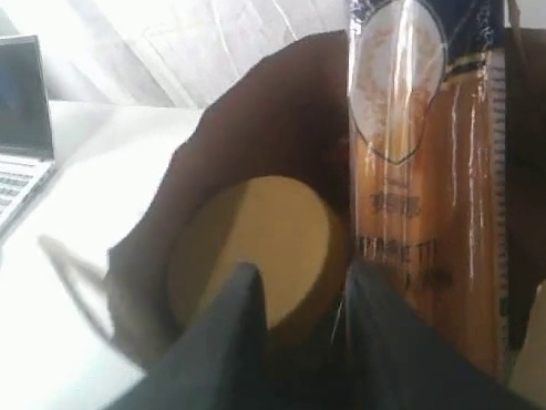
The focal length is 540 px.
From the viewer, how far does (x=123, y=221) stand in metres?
0.687

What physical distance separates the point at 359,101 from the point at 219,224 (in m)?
0.101

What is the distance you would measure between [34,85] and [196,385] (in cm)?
84.7

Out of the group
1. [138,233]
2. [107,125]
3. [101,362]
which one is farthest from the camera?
[107,125]

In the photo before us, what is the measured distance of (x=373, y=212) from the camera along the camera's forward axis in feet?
0.842

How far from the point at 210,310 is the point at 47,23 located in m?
1.100

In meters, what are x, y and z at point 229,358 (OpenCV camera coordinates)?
(-0.007, 0.024, 0.089)

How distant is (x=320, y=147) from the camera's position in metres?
0.339

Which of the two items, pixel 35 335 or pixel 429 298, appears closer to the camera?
pixel 429 298

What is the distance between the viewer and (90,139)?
84.5 cm

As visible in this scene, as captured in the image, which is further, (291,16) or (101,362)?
(291,16)

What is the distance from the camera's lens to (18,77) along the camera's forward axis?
83.9 cm

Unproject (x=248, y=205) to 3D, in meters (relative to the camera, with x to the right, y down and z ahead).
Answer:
(-0.013, 0.000, 0.294)

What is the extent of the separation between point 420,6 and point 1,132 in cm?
84.5

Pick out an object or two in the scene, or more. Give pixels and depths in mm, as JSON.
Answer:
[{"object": "gold jar lid", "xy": [255, 245], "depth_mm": 277}, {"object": "spaghetti packet", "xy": [424, 141], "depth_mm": 236}]

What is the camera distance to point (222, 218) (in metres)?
0.297

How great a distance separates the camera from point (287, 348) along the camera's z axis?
0.249 meters

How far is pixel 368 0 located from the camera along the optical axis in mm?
237
